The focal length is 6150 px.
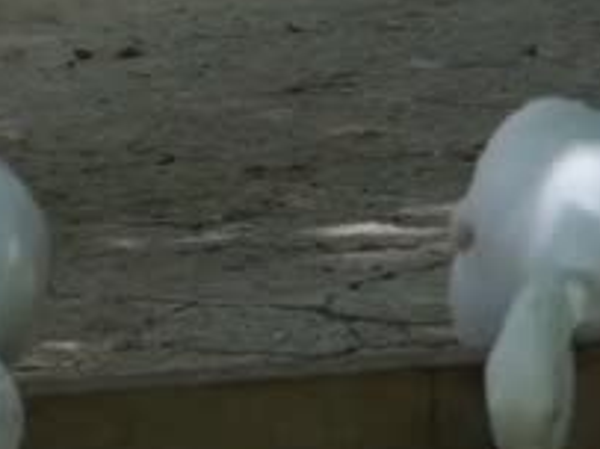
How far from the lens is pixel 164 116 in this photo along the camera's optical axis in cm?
1550

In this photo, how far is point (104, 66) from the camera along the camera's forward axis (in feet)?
54.3

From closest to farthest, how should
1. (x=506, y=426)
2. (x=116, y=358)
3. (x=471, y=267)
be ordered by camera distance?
(x=506, y=426)
(x=471, y=267)
(x=116, y=358)

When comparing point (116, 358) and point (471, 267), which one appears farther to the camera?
point (116, 358)

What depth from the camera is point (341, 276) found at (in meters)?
12.8

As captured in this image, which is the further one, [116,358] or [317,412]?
[116,358]

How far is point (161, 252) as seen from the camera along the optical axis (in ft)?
43.8

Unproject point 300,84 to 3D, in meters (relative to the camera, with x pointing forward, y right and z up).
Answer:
(15.87, 0.00, 0.36)

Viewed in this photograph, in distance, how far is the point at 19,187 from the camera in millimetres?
9201

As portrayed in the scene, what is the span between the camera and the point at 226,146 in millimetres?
14905

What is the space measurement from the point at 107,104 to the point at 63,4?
2111 millimetres

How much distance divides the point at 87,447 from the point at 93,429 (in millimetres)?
30

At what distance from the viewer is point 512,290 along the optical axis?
28.9 feet

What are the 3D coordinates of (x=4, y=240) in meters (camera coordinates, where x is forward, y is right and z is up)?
(8.83, -0.42, -0.02)

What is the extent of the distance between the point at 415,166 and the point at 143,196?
25.5 inches

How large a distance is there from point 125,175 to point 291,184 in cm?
53

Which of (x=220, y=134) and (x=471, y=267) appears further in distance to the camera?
(x=220, y=134)

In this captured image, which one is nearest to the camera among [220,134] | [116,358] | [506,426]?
[506,426]

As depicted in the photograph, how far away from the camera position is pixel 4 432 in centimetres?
769

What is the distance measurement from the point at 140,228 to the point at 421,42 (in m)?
2.93

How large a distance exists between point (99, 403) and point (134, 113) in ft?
24.7

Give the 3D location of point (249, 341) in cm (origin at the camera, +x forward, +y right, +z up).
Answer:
(1205, -10, -23)

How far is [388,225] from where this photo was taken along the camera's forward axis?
1343 cm
